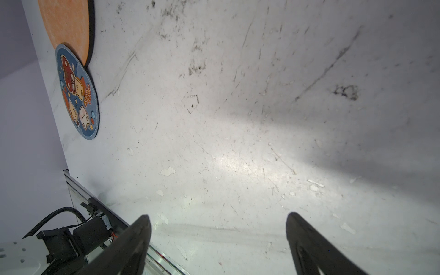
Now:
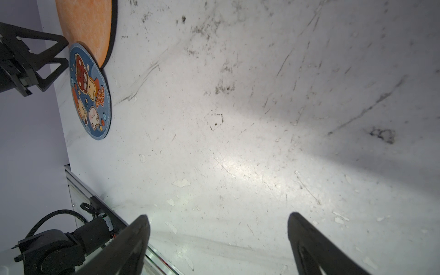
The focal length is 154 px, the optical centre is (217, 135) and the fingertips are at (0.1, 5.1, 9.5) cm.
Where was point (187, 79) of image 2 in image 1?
[162, 64]
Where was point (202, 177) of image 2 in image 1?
[185, 163]
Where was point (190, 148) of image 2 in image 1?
[172, 134]
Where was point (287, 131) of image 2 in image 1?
[258, 102]
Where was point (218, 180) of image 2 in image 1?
[199, 163]
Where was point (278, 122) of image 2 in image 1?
[248, 95]
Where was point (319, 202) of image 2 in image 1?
[294, 171]
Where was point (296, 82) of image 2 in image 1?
[261, 50]
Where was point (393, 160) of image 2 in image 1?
[358, 118]
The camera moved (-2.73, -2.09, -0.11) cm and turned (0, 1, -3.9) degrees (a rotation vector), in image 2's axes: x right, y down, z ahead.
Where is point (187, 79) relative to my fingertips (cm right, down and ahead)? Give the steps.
Same point in image 1: (162, 64)
Lens distortion: small
Without the rotation = (162, 64) rotated by (0, -1, 3.9) degrees = (164, 60)
Disparity in x = 164 - 187 = -23 px
Pixels from centre = 164 - 217 = -53 px
Depth = (focal length · move right - pixels from centre · move ahead) / disparity = (154 · (-2.73) - (-53) · (-0.11)) / (-23) = (-420.42 - 5.83) / (-23) = -426.25 / (-23) = 18.5 cm
Right of the camera ≈ -3.6 cm
Down from the camera ≈ -6.3 cm
Offset = (right, down, depth) - fingertips = (-3.6, -6.3, 18.5) - (0.1, 5.1, 9.5) = (-3.7, -11.4, 9.0) cm
Would closing now pinch that exact spot? no
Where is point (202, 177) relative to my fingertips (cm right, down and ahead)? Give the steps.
Same point in image 1: (185, 163)
Lens distortion: small
Without the rotation = (185, 163) rotated by (0, -1, 3.9) degrees = (180, 161)
Disparity in x = 180 - 202 = -22 px
Pixels from centre = 180 - 217 = -37 px
Depth = (focal length · move right - pixels from centre · move ahead) / disparity = (154 · (-2.73) - (-37) · (-0.11)) / (-22) = (-420.42 - 4.07) / (-22) = -424.49 / (-22) = 19.3 cm
Right of the camera ≈ -1.9 cm
Down from the camera ≈ 4.9 cm
Offset = (right, down, depth) - fingertips = (-1.9, 4.9, 19.3) - (0.1, 5.1, 9.5) = (-2.0, -0.2, 9.8) cm
Would closing now pinch that exact spot? no
